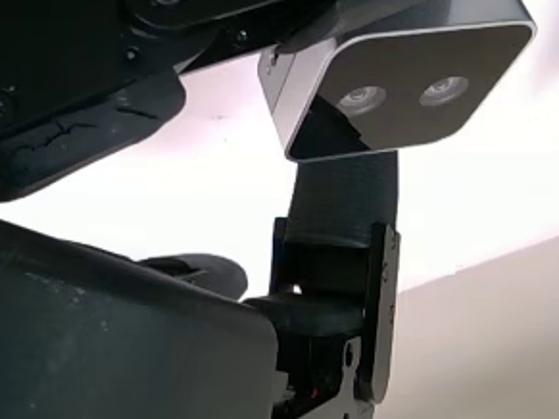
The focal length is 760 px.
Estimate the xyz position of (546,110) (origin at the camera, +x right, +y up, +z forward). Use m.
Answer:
(0.167, 0.063, 0.483)

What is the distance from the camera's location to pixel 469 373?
3.046 ft

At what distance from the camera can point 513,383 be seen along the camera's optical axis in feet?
3.103

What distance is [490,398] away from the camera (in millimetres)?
934

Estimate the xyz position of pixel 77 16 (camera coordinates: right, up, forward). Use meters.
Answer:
(-0.023, 0.022, 0.082)

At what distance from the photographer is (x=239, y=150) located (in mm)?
351

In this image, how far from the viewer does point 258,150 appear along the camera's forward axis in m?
0.358

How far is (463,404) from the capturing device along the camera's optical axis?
3.025ft

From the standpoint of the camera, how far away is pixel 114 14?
0.084 m

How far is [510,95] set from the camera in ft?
1.417

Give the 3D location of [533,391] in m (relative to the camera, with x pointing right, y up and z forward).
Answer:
(0.301, -0.214, 0.953)

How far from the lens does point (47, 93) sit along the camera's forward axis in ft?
0.262

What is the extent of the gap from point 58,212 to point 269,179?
110 mm
